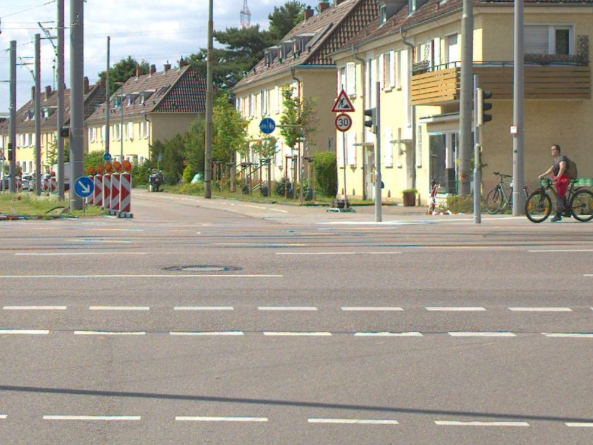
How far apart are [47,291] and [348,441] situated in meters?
8.29

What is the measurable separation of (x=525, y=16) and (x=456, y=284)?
44.5 m

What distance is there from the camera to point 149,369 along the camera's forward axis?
1318 centimetres

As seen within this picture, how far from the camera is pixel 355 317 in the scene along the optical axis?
54.6ft

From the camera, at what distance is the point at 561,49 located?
6321cm

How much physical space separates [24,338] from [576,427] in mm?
5111

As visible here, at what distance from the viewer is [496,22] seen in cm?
6335

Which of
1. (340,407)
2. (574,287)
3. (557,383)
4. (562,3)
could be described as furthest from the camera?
(562,3)

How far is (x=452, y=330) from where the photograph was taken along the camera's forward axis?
15733 millimetres

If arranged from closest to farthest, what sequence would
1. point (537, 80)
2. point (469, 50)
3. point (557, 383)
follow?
point (557, 383)
point (537, 80)
point (469, 50)

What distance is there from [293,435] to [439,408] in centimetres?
135

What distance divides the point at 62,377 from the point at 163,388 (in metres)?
0.88

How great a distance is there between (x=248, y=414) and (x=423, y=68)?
63965mm

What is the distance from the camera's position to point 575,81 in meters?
62.2

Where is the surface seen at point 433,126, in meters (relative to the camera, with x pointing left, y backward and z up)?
(-4.90, -72.89, 3.41)

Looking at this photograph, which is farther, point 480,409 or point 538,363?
point 538,363

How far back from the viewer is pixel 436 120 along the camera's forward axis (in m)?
72.8

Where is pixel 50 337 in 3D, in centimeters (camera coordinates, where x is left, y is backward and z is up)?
(180, -1489, -83)

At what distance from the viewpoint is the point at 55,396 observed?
11.9 metres

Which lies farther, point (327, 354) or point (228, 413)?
point (327, 354)

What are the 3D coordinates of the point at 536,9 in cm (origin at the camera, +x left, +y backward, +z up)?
(-627, -5329, 553)

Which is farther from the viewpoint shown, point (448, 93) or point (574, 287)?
point (448, 93)

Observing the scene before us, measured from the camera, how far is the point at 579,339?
15.3 metres
